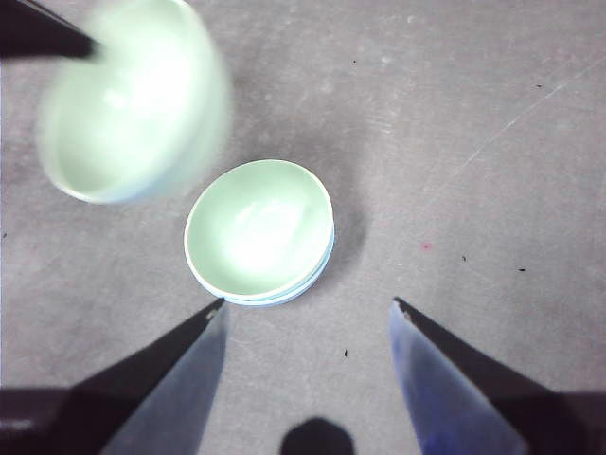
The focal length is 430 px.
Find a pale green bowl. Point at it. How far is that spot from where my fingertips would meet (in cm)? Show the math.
Where the fingertips would meet: pixel (310, 308), depth ~ 13.4 cm
Pale green bowl: pixel (259, 225), depth ~ 43.8 cm
Ahead = object depth - fingertip depth = 43.8 - 13.4 = 30.4 cm
Right of the fingertips ~ -5.2 cm
Down from the fingertips ~ -2.7 cm
Total distance = sqrt(ahead**2 + right**2 + down**2) = sqrt(30.4**2 + (-5.2)**2 + (-2.7)**2) = 31.0 cm
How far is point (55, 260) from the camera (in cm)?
44.6
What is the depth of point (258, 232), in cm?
43.4
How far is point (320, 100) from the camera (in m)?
0.522
